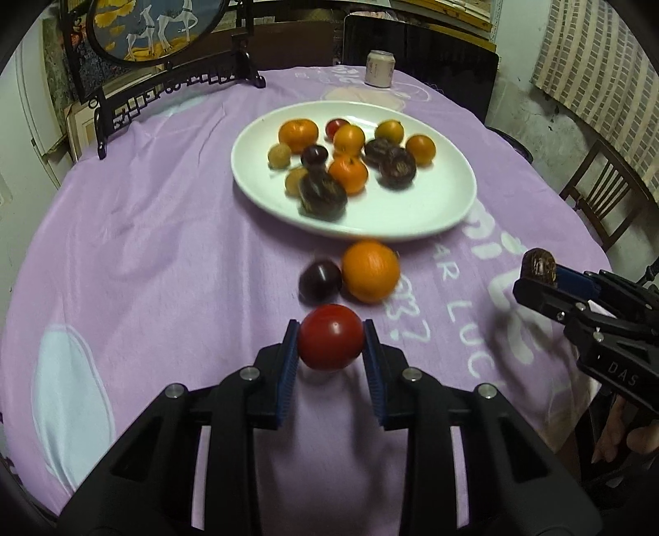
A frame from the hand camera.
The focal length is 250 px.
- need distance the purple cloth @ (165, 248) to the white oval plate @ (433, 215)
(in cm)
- Roughly 24.4 centimetres
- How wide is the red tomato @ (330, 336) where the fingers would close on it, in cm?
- Roughly 2.8 centimetres
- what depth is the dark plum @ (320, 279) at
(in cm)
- Roughly 15.8 centimetres
